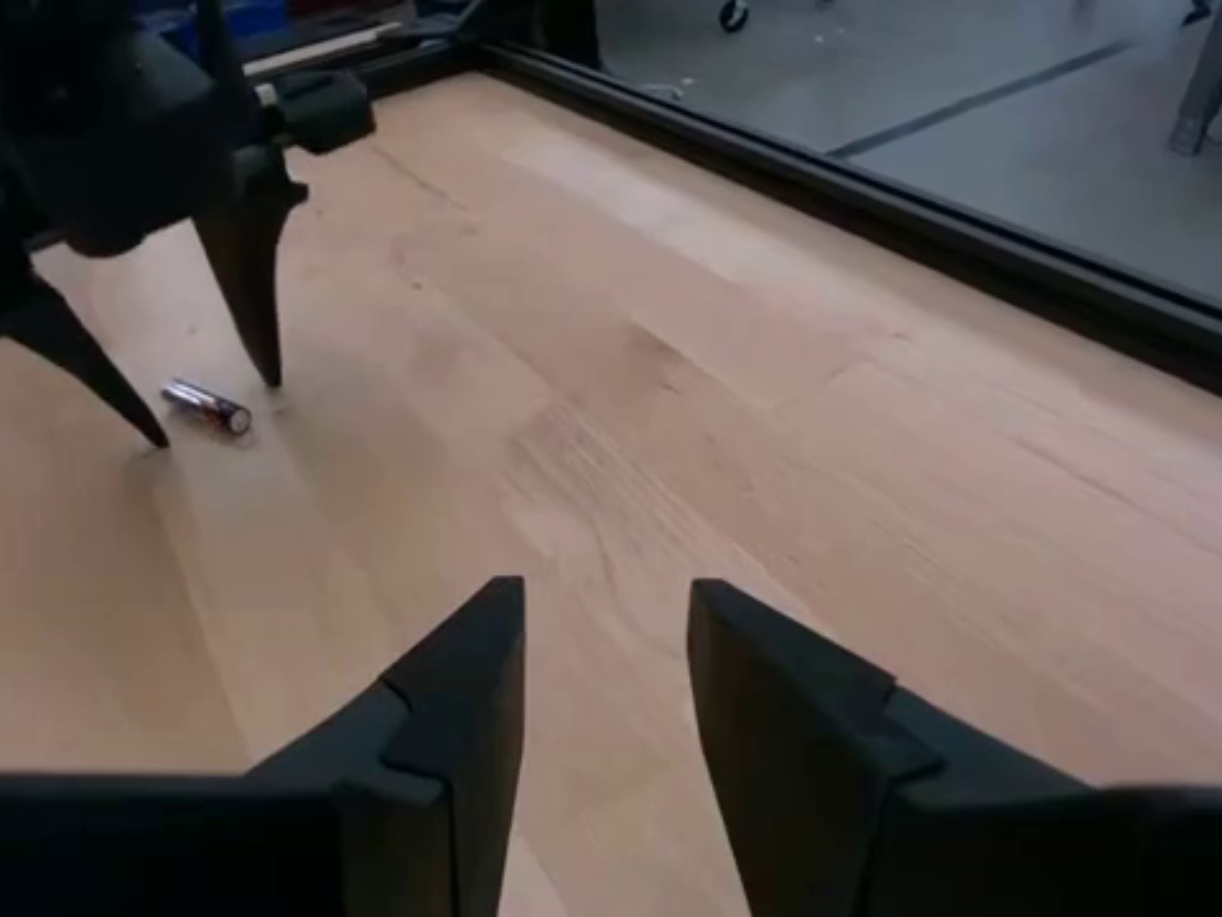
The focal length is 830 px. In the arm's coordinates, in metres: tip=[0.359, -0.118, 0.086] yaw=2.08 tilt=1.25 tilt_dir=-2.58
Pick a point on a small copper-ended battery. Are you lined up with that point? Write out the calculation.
Small copper-ended battery: at (210, 406)
Where the gripper would land, going straight down: (658, 894)
Offset right in the picture: about -0.145 m
Offset up in the picture: about 0.175 m
Picture right, in the arm's axes = (cos(yaw), sin(yaw)) = (cos(2.08), sin(2.08)) = (-0.487, 0.873)
Picture up, in the arm's axes = (-sin(yaw), cos(yaw)) = (-0.873, -0.487)
Move = offset right * picture right + offset up * picture up = -0.145 * (-0.487, 0.873) + 0.175 * (-0.873, -0.487) = (-0.082, -0.212) m
Goal = tip + move = (0.359, -0.118) + (-0.082, -0.212) = (0.277, -0.330) m
Length of the move = sqrt((-0.082)^2 + (-0.212)^2) = 0.227 m
Lined up (within 0.02 m)? 0.227 >= 0.02, so no
